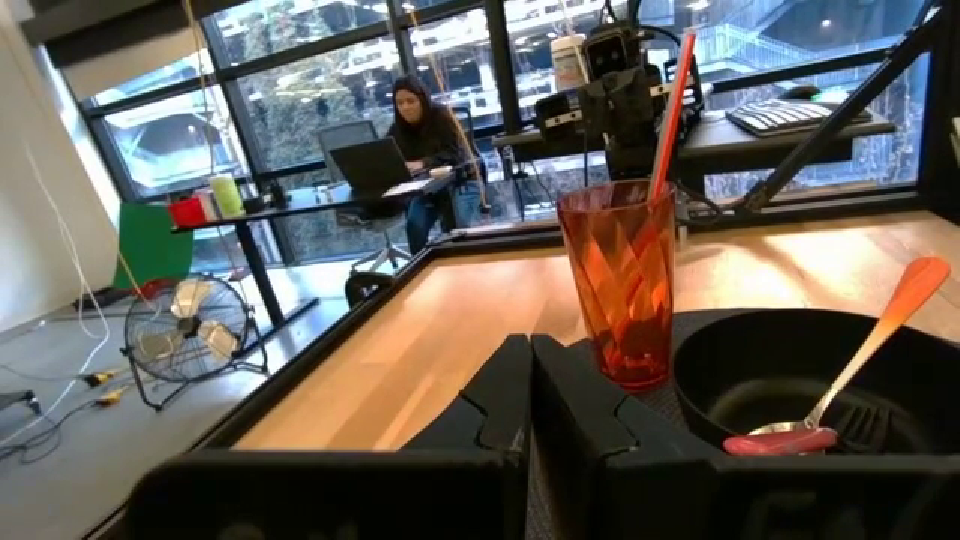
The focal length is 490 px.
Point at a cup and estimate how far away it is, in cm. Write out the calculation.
Position in the image: (615, 224)
Opposite edges: (576, 286), (671, 286)
Size in pixels = 671 − 576 = 95 px
Real size ≈ 7.1 cm
Distance = focal length × real size / size in pixels = 490 × 7.1 / 95 = 36.6 cm
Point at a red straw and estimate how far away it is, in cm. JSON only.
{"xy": [675, 104], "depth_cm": 36.3}
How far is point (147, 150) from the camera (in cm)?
392.5
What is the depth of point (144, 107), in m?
3.79
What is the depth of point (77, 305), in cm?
393.2
